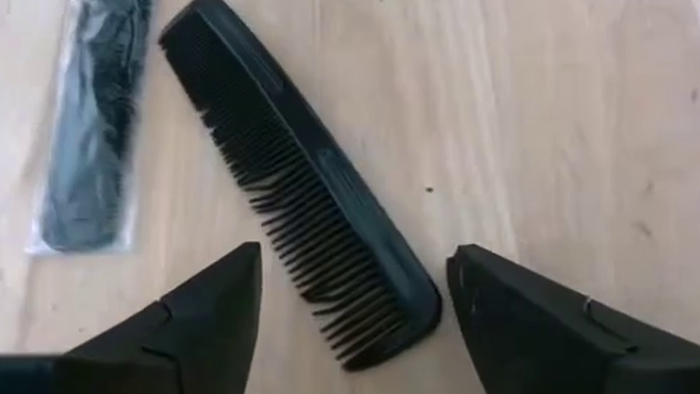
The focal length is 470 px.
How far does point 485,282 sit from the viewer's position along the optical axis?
0.300 feet

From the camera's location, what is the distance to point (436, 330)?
0.112m

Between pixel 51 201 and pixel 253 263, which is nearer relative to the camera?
pixel 253 263

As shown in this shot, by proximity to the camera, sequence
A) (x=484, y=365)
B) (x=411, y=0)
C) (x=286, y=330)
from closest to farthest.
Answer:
(x=484, y=365)
(x=286, y=330)
(x=411, y=0)

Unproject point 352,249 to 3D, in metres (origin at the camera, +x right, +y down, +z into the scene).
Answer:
(0.000, 0.013, 0.119)

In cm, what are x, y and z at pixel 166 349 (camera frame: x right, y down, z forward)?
(-2.3, 1.9, 5.9)

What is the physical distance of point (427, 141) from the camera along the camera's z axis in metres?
0.126

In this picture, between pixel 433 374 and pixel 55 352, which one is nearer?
pixel 433 374

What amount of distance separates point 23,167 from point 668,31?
19.4 cm

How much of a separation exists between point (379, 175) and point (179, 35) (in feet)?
0.268

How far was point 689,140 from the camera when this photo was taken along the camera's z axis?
0.114 meters

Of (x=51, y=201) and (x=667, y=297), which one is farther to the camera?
(x=51, y=201)

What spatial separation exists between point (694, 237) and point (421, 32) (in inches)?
3.22

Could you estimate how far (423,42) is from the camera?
0.441 feet

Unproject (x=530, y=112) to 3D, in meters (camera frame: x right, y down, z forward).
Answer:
(0.045, -0.021, 0.123)

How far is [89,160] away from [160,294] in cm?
5.3

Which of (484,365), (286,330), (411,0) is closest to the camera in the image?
(484,365)

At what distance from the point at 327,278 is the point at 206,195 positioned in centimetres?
4.4

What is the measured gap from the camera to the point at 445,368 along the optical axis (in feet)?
0.360

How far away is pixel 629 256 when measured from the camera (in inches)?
4.30

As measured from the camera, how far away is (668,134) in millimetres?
115

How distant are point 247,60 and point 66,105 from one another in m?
0.070

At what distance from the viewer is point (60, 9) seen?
6.67 inches
